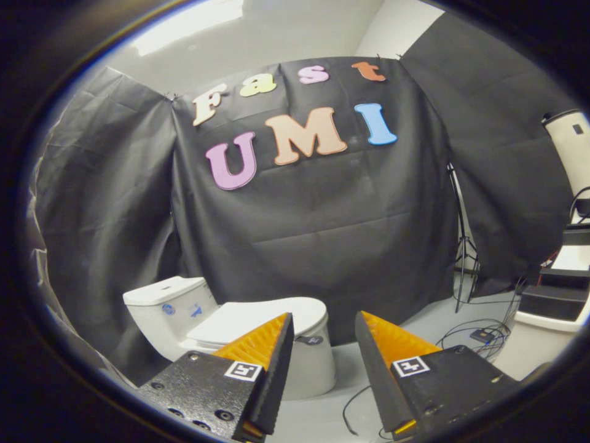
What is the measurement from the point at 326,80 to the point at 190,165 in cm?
99.3

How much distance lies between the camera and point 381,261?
0.779 meters

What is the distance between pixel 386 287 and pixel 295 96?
1260 millimetres

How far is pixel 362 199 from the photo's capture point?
0.817 metres

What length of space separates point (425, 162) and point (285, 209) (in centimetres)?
74.2

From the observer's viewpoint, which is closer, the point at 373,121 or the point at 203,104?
the point at 373,121

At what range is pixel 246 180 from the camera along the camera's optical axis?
35.96 inches

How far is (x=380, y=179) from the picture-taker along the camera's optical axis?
814 millimetres

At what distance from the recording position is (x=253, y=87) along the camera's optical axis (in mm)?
986

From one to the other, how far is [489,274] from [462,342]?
1.672 feet

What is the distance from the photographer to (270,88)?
961 millimetres

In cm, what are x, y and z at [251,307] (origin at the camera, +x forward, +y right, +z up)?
(65.2, -17.3, -35.5)

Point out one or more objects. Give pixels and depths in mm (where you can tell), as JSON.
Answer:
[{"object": "small dark tag", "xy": [310, 340]}, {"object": "small box", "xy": [484, 335]}, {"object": "tripod stand", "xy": [463, 246], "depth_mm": 767}]

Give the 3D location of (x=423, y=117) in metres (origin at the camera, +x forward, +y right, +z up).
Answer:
(0.786, 0.685, 0.694)

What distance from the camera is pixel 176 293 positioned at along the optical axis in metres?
0.502

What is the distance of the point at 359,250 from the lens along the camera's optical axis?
0.796m

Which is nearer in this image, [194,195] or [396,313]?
[396,313]
